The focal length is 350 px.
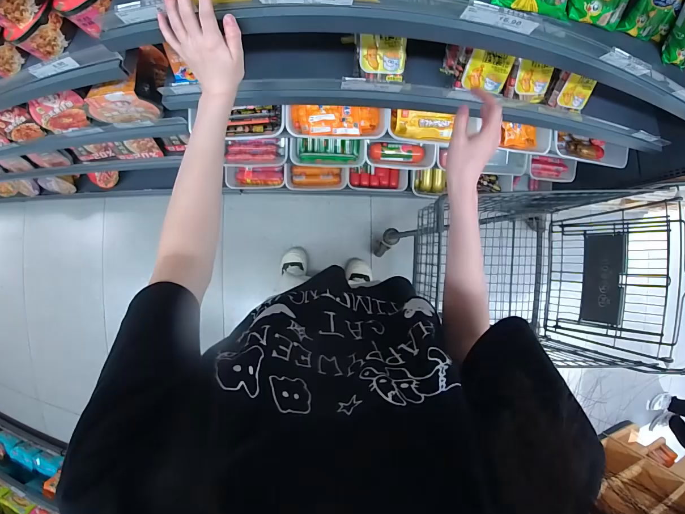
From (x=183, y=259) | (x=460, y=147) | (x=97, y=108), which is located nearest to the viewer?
(x=183, y=259)

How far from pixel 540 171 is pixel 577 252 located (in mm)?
296

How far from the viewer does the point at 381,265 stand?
1346 mm

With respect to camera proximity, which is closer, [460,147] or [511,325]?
[511,325]

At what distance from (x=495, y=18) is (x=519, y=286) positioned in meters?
0.872

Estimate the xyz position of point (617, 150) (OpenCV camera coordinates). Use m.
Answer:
(0.820, -0.288, 0.750)

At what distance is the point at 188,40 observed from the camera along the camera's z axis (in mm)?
306

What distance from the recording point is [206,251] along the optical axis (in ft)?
1.142

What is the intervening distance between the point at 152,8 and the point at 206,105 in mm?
142

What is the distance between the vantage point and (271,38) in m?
0.553

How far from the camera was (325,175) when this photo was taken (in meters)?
1.237

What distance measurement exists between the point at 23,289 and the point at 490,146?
6.746 ft

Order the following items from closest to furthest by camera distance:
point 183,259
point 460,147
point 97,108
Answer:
1. point 183,259
2. point 460,147
3. point 97,108

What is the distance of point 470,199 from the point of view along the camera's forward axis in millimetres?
411

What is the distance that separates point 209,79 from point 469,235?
370 millimetres

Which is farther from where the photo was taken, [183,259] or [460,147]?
[460,147]

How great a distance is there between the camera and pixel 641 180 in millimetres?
729

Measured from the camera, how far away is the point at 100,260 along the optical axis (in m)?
1.286

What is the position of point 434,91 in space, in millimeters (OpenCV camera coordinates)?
(166, -286, 546)

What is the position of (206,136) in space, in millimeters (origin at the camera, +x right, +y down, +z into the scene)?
(-153, -136, 357)

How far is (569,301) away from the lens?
3.002ft

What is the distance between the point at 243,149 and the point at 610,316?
1.171m
